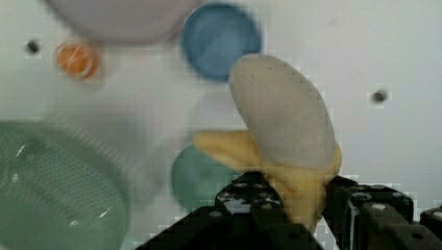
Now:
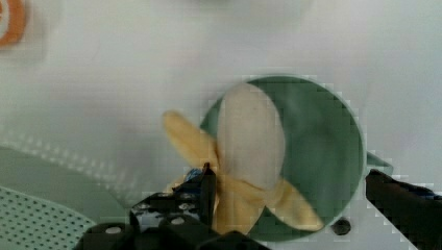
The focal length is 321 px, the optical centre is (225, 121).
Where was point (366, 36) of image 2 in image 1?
[357, 41]
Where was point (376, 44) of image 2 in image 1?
[362, 47]
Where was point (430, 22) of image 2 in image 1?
[396, 42]
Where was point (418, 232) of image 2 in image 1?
on the gripper
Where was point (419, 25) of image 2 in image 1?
[389, 42]
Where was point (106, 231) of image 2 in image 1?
on the gripper
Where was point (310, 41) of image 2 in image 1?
[324, 35]
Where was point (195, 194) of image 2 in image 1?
on the gripper
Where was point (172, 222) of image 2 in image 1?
on the gripper
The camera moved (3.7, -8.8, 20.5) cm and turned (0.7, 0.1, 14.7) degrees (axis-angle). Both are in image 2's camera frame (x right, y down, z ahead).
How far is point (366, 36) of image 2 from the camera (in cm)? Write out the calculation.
Match in image 1: (357, 41)
Lens distortion: small
Without the rotation = (357, 41) rotated by (-0.7, -0.1, -14.7) degrees = (332, 15)
Shift in x = 332 - 366 = -34 px
Pixels from centre = 332 - 225 = 107 px
Depth = (focal length · move right - pixels from centre · move ahead) / shift = (321 · 3.7 - 107 · 20.5) / (-34) = (1187.7 - 2193.5) / (-34) = -1005.8 / (-34) = 29.6 cm
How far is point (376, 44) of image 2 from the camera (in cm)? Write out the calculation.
Match in image 1: (362, 47)
Lens distortion: small
Without the rotation = (362, 47) rotated by (-0.7, -0.1, -14.7) degrees = (338, 19)
Shift in x = 338 - 376 = -38 px
Pixels from centre = 338 - 225 = 113 px
Depth = (focal length · move right - pixels from centre · move ahead) / shift = (321 · 3.7 - 113 · 20.5) / (-38) = (1187.7 - 2316.5) / (-38) = -1128.8 / (-38) = 29.7 cm
